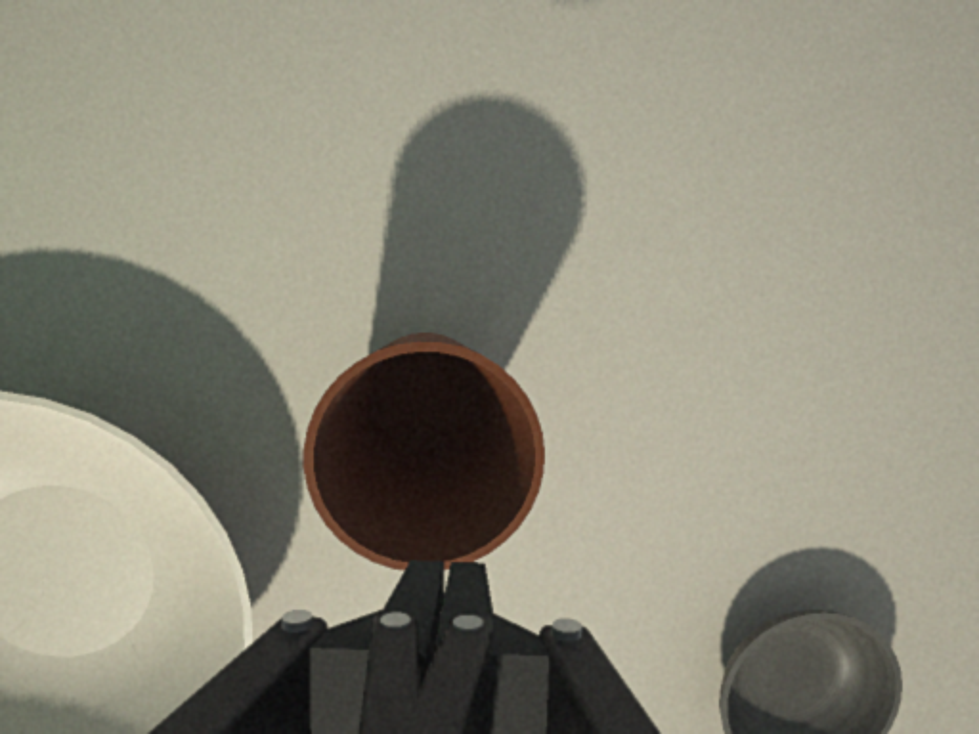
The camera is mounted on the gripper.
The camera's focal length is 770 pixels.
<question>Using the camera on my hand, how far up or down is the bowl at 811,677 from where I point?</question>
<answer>12.8 cm down</answer>
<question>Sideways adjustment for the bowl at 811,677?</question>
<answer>15.7 cm right</answer>
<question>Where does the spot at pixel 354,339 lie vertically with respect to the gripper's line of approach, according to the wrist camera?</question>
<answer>3.6 cm up</answer>
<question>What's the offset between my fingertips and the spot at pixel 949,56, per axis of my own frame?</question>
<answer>19.4 cm right, then 15.2 cm up, then 19.5 cm forward</answer>
